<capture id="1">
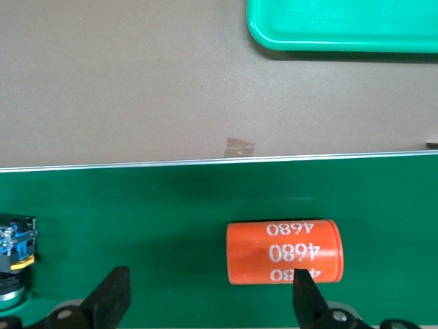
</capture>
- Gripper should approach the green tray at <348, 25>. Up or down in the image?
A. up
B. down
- A
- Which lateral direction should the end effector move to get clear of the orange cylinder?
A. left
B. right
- A
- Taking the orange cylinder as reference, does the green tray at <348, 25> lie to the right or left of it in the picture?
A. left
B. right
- B
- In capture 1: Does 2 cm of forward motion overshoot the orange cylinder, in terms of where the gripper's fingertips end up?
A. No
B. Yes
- A
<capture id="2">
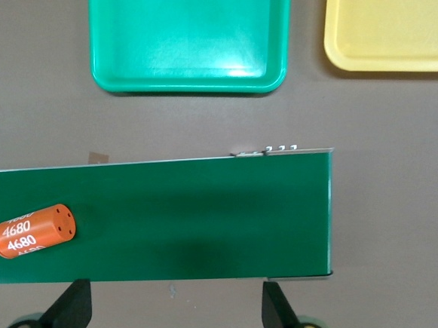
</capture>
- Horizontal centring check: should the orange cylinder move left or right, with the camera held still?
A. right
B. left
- A
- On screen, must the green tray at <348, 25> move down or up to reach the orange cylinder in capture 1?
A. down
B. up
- A
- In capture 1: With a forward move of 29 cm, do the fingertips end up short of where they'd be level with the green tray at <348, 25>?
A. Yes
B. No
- B
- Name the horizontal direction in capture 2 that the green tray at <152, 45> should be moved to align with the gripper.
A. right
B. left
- A
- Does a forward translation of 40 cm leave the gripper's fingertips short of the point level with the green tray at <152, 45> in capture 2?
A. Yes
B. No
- B
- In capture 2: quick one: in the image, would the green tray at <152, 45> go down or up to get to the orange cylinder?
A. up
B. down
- B
